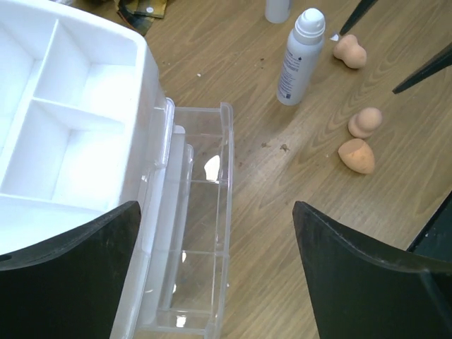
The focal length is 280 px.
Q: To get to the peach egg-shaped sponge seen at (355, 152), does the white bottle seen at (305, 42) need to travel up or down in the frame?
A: Down
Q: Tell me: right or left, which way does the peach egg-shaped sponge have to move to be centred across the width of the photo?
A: Left
